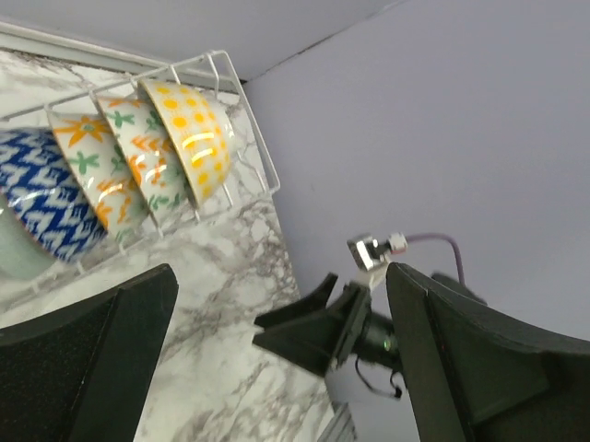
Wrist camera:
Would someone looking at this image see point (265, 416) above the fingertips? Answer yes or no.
No.
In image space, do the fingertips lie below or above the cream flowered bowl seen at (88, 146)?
Below.
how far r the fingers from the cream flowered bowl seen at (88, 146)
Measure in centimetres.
19.4 cm.
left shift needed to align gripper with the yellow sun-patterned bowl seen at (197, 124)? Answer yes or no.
Yes.
